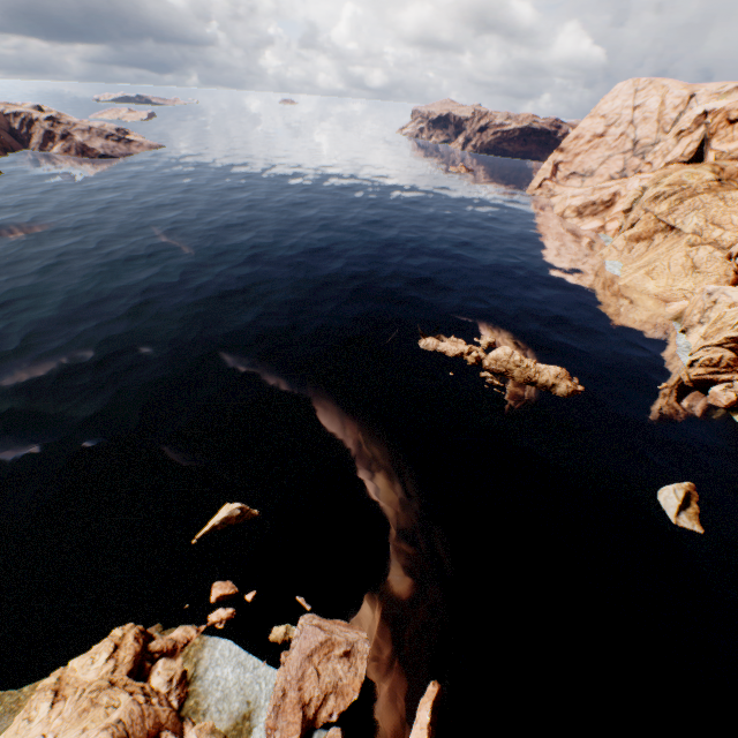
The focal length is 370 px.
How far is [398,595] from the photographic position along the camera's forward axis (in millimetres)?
22531

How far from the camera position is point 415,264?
6203cm

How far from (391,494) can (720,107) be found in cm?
9616

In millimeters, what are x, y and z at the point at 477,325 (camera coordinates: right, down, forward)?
(14129, -5607, 47844)

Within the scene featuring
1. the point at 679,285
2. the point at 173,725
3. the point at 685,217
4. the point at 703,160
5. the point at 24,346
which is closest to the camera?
the point at 173,725

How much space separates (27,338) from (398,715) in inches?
1928

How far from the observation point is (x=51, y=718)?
15.7m

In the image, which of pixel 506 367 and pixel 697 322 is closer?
pixel 506 367

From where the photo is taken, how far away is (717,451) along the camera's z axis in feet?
109

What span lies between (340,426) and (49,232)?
2649 inches

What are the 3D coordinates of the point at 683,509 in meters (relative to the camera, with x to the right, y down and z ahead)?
(23.95, 10.68, 28.12)

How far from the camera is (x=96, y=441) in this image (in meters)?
30.1

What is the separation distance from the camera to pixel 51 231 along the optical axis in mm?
64000

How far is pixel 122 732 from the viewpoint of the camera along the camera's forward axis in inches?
551

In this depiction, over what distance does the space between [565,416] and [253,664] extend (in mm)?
31804

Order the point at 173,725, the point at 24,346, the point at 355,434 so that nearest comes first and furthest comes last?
the point at 173,725, the point at 355,434, the point at 24,346

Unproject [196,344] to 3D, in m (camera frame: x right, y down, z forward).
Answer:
(-19.24, -2.77, 41.19)

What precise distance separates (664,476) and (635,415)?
7320 mm

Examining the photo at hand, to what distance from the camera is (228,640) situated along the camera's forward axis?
2030cm

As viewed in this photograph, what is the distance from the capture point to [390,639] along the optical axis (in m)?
20.8

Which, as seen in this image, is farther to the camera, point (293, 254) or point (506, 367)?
point (293, 254)

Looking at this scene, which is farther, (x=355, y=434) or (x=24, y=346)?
(x=24, y=346)

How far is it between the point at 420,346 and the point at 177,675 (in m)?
34.5
